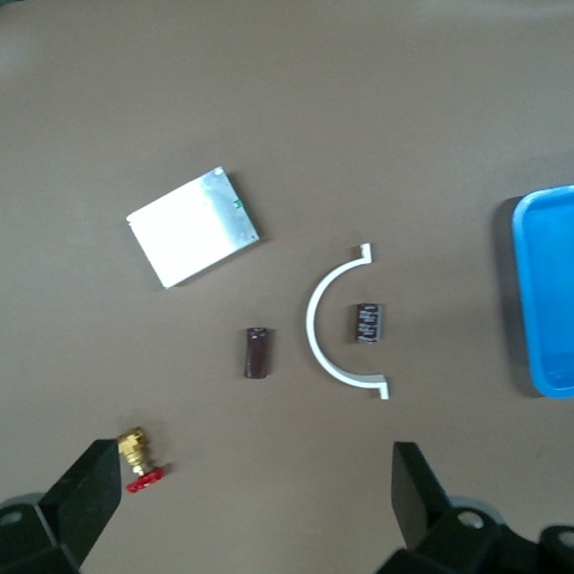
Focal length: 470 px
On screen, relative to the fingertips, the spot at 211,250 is higher.
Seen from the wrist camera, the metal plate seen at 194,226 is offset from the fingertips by 4 in left.
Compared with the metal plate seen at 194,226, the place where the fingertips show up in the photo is lower.
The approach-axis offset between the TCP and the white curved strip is 17 in.
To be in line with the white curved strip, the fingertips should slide 4 in right.
